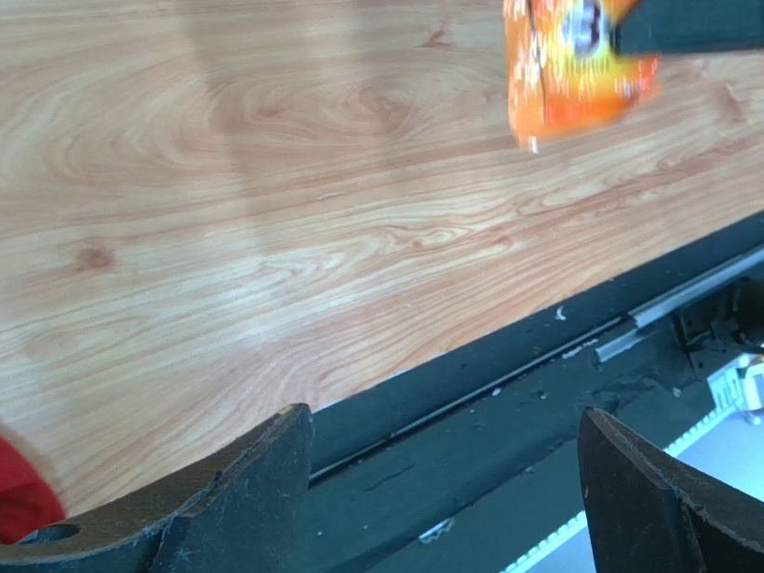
<question>If an object sitting exactly at the photo's centre swapped places with the orange bag at x=575, y=87, which way would that object move, right or left?</question>
<answer>right</answer>
<question>If the orange bag at x=575, y=87 were pushed sideways toward the image's middle, would it go left or right?</question>
<answer>left</answer>
